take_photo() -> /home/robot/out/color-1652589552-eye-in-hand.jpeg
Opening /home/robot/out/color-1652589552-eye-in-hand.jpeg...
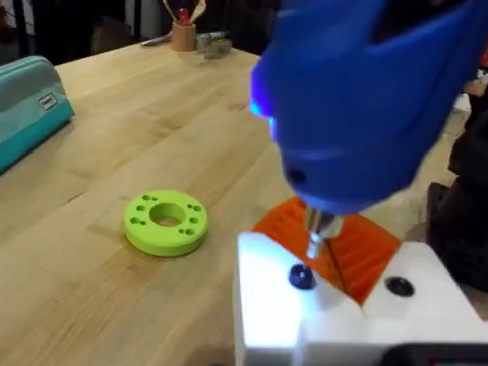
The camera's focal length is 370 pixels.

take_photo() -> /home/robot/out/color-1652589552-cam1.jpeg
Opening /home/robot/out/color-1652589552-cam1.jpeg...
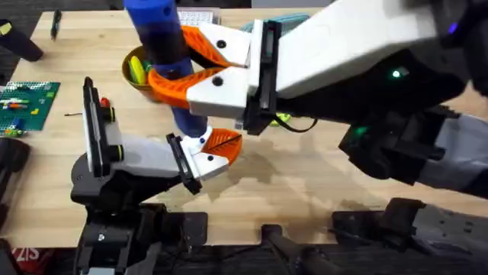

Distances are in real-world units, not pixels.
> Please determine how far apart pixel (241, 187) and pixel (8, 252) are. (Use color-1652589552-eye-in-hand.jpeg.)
Just about 26.3 cm.
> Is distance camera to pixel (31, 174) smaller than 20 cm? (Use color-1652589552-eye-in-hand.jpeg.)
Nope
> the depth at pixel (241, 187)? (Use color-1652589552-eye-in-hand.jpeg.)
Close to 46.8 cm.
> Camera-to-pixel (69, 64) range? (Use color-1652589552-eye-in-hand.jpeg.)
Somewhere near 67.3 cm.
